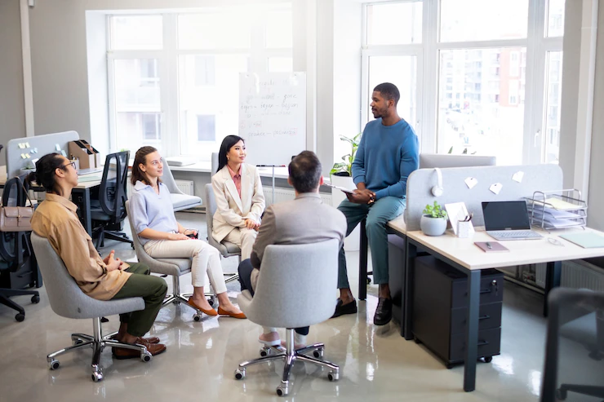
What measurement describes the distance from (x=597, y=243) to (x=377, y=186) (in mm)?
1418

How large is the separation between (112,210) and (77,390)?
98.7 inches

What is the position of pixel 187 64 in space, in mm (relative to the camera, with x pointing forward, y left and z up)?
(7387, 1301, 1556)

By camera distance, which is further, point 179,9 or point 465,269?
point 179,9

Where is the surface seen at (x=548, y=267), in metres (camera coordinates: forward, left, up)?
(4.04, -1.53, -0.42)

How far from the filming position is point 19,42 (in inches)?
281

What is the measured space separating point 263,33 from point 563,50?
3412 millimetres

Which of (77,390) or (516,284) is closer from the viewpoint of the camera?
(77,390)

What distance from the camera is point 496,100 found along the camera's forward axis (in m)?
5.67

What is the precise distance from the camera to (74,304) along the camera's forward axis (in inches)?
126

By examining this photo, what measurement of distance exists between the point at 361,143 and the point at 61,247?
2138 mm

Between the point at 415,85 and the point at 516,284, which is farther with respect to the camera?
the point at 415,85

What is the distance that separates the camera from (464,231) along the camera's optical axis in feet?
11.8

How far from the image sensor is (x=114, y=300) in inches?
130

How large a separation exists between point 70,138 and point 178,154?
1534mm

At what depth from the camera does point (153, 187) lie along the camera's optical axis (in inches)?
159

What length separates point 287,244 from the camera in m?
3.05

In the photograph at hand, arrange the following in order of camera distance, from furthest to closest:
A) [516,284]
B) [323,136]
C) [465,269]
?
[323,136] → [516,284] → [465,269]

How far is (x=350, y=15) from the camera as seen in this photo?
600cm

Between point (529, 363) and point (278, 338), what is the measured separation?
1355mm

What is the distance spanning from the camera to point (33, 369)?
138 inches

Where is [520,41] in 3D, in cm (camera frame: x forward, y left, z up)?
(543, -182, 133)

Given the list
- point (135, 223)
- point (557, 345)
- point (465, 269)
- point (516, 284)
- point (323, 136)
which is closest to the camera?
point (557, 345)
